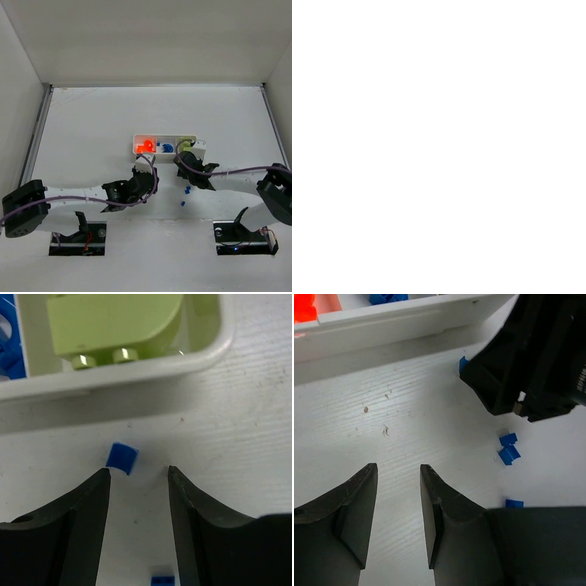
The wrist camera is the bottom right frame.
How much do the fingers need to go left or right to get in line with the blue brick near (462, 364)?
a) 6.1 centimeters right
b) 6.1 centimeters left
Answer: a
Compute the distance along the gripper's forward axis from the finger tips to the blue brick near (462, 364).
a) 8.4 centimeters
b) 41.4 centimeters
c) 24.3 centimeters
d) 14.3 centimeters
Answer: d
